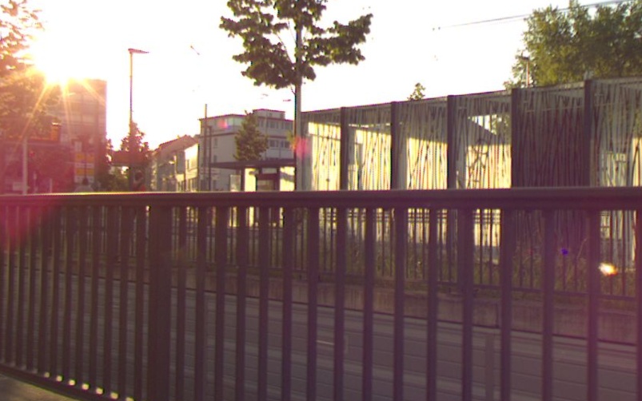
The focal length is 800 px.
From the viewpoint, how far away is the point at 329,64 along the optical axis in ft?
41.1

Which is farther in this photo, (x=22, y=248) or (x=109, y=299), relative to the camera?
(x=109, y=299)

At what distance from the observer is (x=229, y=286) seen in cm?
1146

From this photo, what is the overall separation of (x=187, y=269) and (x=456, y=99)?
16.2 feet

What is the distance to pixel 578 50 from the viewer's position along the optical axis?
68242 mm

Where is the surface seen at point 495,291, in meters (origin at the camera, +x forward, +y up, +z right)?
(8.91, -1.01, 1.98)

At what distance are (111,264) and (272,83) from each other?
409 centimetres

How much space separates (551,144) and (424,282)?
3.54 meters

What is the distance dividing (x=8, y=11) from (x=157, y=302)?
10918 mm

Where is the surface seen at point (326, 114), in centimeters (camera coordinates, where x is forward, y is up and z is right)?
(1448, 152, 12)

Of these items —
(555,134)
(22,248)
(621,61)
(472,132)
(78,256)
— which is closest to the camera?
(22,248)

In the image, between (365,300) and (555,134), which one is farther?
(555,134)

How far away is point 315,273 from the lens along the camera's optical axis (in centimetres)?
1035

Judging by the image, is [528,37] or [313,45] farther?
[528,37]

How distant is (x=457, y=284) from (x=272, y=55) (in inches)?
230

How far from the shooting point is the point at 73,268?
14.6m

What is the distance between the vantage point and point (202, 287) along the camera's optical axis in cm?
1168

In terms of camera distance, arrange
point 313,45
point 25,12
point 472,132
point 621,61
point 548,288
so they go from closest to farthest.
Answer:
1. point 548,288
2. point 472,132
3. point 313,45
4. point 25,12
5. point 621,61

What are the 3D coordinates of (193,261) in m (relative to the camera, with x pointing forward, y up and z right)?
(12.45, -0.90, -1.92)

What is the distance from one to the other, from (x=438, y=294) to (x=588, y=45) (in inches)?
2461

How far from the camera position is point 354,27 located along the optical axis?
42.2ft

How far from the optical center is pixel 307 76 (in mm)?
12792

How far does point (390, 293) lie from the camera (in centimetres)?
925
